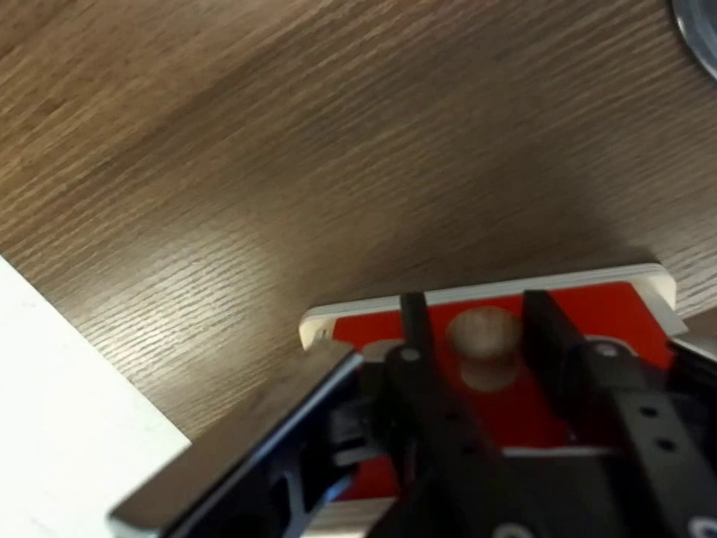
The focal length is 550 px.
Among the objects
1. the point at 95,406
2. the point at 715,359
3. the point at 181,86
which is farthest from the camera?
the point at 95,406

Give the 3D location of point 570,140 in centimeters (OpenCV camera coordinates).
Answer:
(7.3, -4.4, 18.3)

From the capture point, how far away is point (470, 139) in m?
0.188

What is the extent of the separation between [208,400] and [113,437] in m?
1.257

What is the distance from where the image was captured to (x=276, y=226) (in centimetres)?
21.5

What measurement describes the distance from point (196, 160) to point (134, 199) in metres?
0.032

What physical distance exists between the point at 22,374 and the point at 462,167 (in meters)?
1.404

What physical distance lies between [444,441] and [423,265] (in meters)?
0.129

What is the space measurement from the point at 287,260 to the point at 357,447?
0.367ft

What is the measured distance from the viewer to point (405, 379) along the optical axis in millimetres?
113

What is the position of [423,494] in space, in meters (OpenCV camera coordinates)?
(0.010, 0.035, 0.085)

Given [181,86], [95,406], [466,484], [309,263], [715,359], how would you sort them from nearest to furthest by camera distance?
[466,484], [715,359], [181,86], [309,263], [95,406]

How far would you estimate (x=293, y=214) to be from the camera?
0.694 feet

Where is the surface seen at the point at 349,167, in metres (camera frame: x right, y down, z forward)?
(-0.003, -0.037, 0.199)

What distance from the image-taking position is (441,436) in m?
0.091

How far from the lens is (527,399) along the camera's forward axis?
15.6 centimetres

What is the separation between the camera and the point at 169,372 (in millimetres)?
262

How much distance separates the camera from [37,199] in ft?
0.736

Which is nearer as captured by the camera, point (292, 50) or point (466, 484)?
point (466, 484)

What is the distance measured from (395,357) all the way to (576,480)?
0.047m

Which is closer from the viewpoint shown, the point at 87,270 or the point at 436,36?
the point at 436,36

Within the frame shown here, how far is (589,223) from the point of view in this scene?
197mm

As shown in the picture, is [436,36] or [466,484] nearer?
[466,484]
